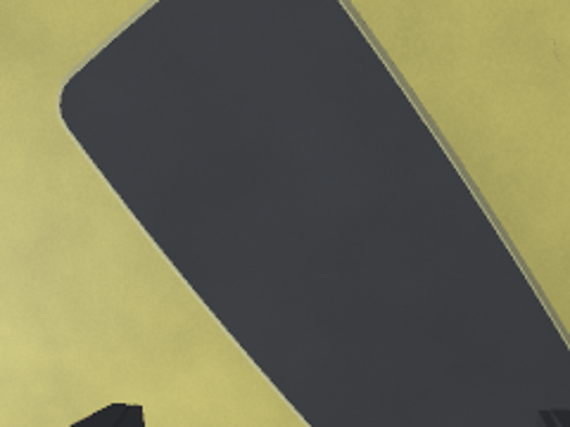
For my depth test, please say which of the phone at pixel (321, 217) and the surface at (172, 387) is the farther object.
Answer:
surface at (172, 387)
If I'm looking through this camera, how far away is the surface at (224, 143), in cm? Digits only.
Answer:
14.6
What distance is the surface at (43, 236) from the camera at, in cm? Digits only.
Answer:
16.9
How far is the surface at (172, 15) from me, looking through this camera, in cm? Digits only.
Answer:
13.9
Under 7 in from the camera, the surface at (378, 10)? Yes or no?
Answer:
Yes.
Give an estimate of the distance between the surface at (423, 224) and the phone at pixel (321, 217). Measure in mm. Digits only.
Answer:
24
